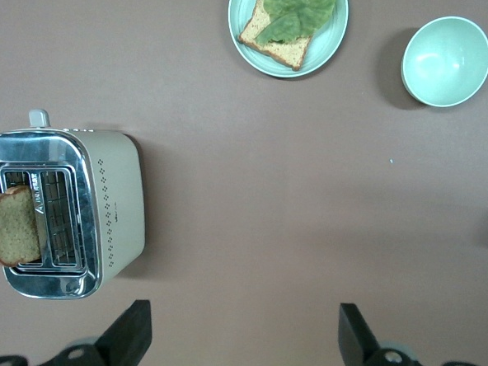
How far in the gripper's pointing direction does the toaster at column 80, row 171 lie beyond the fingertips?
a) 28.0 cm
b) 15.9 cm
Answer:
a
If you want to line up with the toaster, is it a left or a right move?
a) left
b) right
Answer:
a
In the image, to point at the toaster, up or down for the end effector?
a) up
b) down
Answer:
a
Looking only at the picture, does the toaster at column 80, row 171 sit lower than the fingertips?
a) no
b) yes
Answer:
a
